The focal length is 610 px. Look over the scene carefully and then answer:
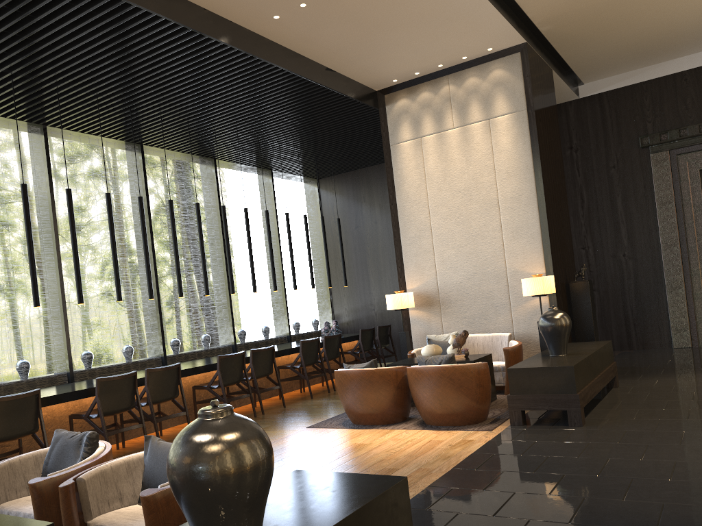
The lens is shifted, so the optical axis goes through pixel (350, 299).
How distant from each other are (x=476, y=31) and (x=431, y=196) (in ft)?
6.95

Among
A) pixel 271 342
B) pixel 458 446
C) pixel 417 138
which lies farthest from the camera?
pixel 271 342

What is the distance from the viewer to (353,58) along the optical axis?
7.30 m

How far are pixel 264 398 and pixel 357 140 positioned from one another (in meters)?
4.47

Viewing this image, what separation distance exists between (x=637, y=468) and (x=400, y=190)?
17.6ft

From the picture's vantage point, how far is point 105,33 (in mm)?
5578

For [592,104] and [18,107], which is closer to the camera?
[18,107]

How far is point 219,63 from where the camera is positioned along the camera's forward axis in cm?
640

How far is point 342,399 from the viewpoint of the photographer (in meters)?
6.22

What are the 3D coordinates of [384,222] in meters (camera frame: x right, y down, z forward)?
(0.66, -1.50, 12.00)

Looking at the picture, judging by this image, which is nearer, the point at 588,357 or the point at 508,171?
the point at 588,357

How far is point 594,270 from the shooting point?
32.7 ft

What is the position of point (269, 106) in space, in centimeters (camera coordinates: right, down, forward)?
(-107, -254, 800)

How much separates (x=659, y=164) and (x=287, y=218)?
5.85 m

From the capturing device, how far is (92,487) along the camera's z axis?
301 centimetres

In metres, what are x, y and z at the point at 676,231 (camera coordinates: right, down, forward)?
(4.97, -1.04, 9.27)

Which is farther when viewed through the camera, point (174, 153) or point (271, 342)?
point (271, 342)

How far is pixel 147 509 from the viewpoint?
2.57 metres

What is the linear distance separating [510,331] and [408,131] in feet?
9.97

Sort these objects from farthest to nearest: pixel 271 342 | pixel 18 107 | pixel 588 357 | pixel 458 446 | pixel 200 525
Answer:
pixel 271 342
pixel 18 107
pixel 588 357
pixel 458 446
pixel 200 525

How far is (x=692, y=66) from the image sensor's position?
9.08m

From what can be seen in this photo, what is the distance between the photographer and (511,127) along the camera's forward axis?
756 cm

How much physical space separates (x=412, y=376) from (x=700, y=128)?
21.3ft
